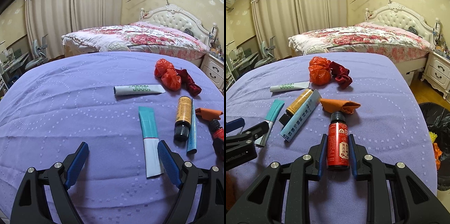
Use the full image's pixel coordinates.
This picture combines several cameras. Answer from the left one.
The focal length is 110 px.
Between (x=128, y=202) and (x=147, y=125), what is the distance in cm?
9.7

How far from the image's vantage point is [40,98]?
0.193 m

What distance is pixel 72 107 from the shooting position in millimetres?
165

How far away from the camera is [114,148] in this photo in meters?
0.118

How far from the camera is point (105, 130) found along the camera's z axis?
134 mm

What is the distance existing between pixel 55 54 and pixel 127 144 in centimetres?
282.7

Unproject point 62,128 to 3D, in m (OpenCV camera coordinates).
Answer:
(-0.073, 0.023, 0.141)

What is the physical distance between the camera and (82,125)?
0.465ft

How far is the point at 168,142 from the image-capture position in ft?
0.378

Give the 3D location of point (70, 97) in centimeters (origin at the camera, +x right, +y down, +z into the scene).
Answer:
(-7.6, -2.7, 18.3)

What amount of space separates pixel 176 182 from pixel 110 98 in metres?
0.146

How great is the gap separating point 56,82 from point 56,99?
0.068 meters

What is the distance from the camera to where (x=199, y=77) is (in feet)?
0.720

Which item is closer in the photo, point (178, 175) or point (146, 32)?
point (178, 175)

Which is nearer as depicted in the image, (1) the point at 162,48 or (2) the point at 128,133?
(2) the point at 128,133

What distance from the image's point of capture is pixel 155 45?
20.48 inches

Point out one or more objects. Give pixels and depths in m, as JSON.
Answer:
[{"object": "amber bottle", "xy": [183, 117], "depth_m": 0.114}]

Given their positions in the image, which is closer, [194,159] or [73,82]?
[194,159]
